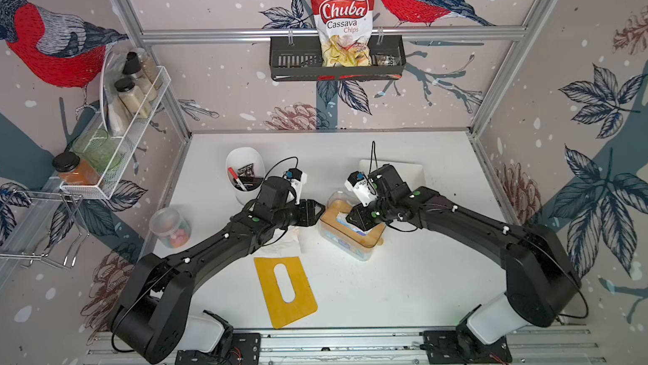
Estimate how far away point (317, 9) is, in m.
0.818
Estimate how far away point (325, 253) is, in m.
0.913
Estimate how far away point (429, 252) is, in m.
0.912
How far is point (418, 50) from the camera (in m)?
1.042
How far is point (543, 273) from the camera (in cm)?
44.7
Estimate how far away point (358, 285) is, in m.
0.851
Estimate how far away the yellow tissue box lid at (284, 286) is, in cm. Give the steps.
Endpoints: (261, 294), (308, 279)
Physical span ~ 13.3 cm
Span in pixels = sqrt((308 - 261)**2 + (294 - 279)**2) = 49 px
Focal length ~ 300 px
Depth = focal length * physical span / span in pixels = 300 * 13.3 / 49 = 81.4 cm
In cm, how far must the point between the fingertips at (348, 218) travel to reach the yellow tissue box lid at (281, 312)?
30.7
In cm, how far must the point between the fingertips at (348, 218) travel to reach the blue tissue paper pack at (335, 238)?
8.0
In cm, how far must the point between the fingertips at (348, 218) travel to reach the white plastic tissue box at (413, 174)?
31.0
